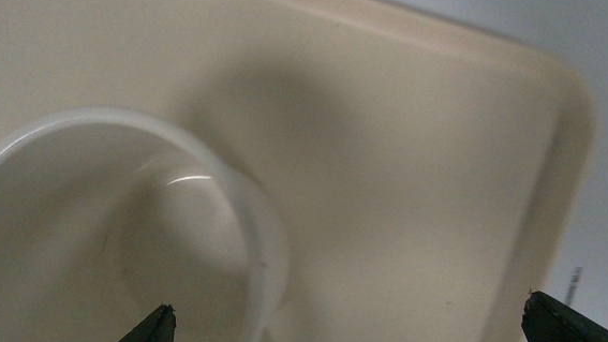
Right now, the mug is 5 in from the gripper tips.
